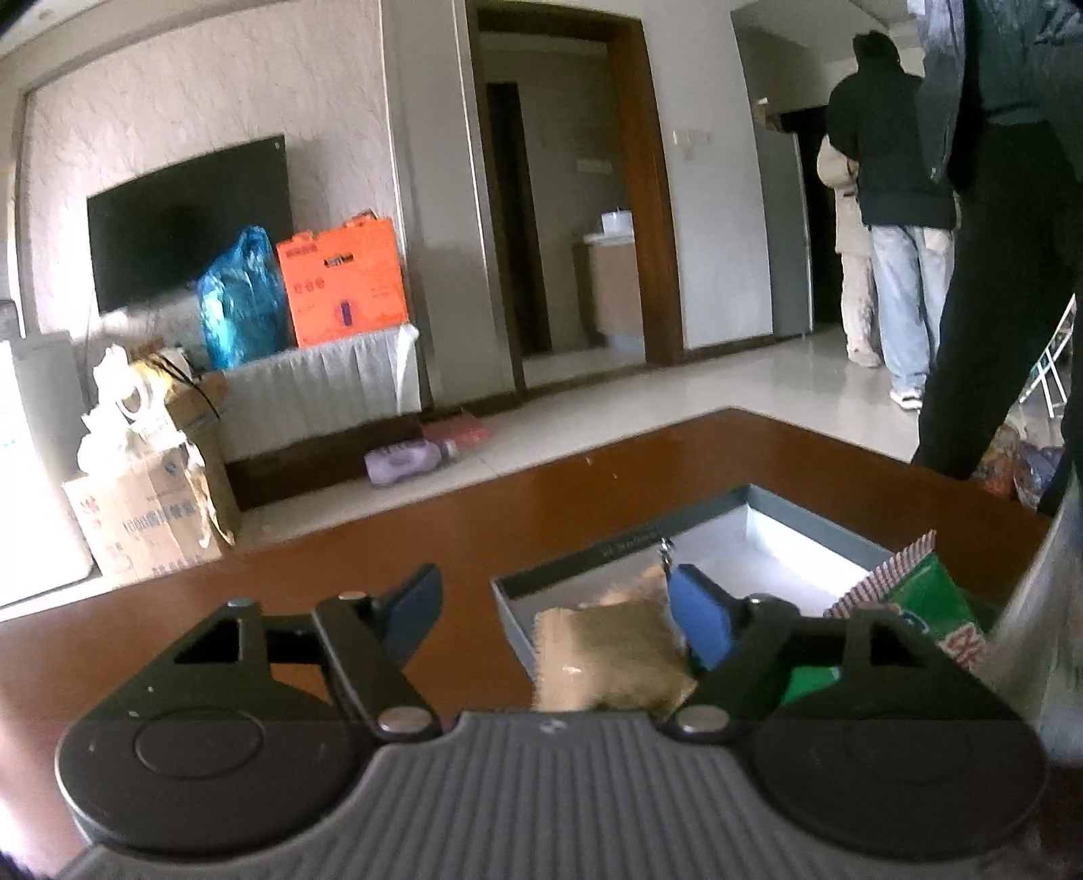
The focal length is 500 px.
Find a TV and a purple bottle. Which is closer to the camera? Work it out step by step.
TV: pixel (160, 227), depth ≈ 143.7 cm
Purple bottle: pixel (396, 462), depth ≈ 169.2 cm
Comparison: 143.7 < 169.2
Closer: TV
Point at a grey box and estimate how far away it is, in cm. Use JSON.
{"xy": [750, 539], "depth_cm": 31.6}
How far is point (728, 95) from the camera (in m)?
2.444
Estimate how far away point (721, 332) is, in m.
2.921
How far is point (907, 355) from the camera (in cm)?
168.3
